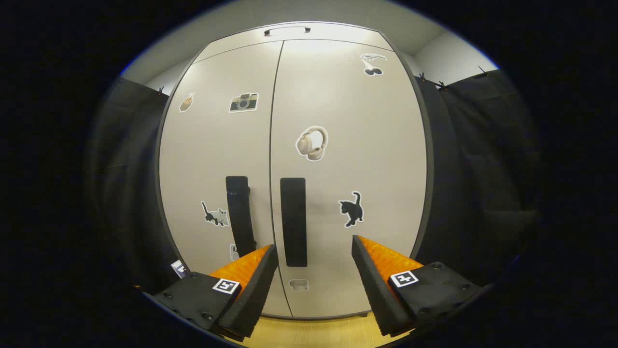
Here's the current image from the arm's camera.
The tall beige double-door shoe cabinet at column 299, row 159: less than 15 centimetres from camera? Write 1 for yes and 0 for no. 0
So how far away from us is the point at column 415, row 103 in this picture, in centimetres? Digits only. 20.7
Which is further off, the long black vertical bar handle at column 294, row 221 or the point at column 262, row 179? point at column 262, row 179
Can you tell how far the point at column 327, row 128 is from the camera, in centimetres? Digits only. 21.6
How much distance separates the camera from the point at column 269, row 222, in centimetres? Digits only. 22.7
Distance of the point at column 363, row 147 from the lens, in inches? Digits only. 8.5
